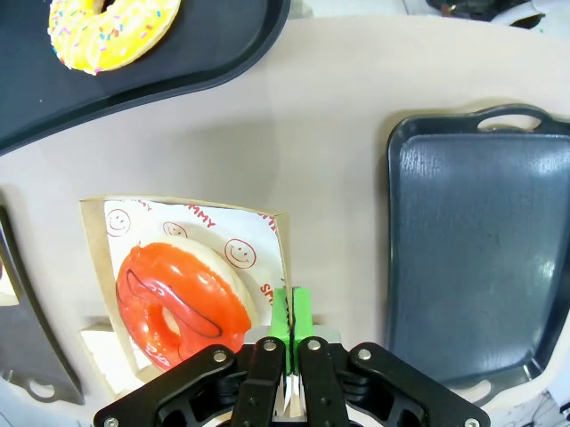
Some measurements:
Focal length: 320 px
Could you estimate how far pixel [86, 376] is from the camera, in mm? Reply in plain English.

Seen from the camera, pixel [86, 376] lies at a depth of 418 millimetres.

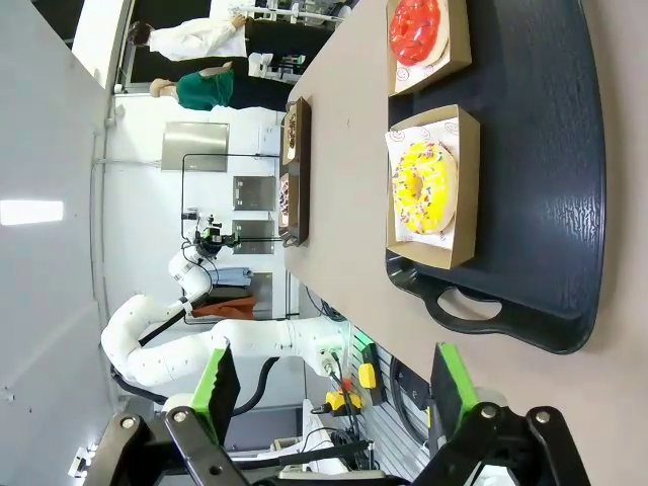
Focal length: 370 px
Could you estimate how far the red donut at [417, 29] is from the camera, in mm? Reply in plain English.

Seen from the camera, the red donut at [417, 29] lies at a depth of 329 millimetres.

